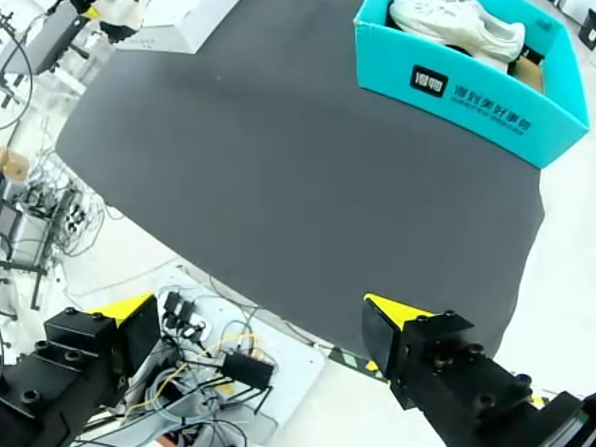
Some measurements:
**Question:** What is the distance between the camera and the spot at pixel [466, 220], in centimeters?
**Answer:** 39.8 cm

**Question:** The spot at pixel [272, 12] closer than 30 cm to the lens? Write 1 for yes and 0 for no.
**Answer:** 0

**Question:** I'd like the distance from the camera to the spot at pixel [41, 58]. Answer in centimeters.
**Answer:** 88.9 cm

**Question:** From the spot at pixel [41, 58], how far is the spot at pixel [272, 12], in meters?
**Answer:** 1.464 m

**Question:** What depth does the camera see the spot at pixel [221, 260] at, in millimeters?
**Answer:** 456 mm

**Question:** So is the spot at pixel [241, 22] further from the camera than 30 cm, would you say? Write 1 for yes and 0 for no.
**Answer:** 1

